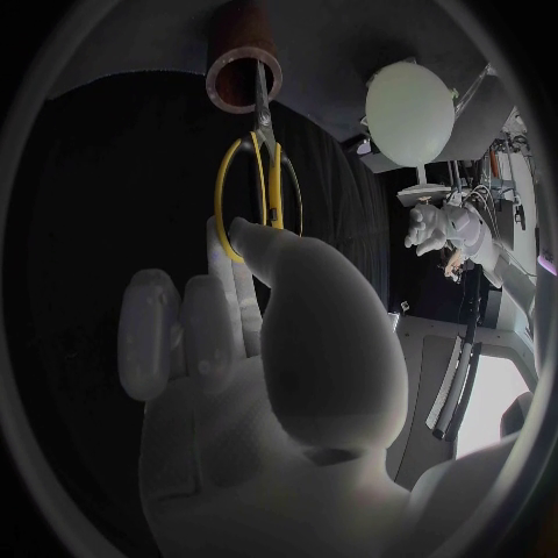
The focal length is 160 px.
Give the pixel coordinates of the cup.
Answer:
[244, 69]

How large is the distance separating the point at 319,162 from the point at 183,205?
75.3cm

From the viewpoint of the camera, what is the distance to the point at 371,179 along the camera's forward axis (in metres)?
1.505

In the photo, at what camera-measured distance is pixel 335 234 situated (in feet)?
3.169

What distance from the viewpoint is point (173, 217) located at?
38.6 cm

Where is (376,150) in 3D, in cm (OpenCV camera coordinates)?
(35.2, -35.5, 40.7)

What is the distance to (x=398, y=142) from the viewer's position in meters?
0.168

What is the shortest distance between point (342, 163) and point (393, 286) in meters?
2.361

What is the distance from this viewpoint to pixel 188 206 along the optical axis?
1.347 feet

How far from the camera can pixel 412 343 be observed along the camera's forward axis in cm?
170.9

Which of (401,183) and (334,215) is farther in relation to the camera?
(401,183)

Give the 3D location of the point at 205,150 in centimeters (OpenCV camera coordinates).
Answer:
(-22.9, -33.9, 42.4)

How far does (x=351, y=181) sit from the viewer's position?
3.638 ft

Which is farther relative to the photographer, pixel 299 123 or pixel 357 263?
pixel 357 263

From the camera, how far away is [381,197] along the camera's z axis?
1824mm

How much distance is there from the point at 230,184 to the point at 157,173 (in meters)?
0.237

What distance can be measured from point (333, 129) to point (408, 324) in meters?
2.921

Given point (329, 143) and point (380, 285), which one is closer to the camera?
point (329, 143)
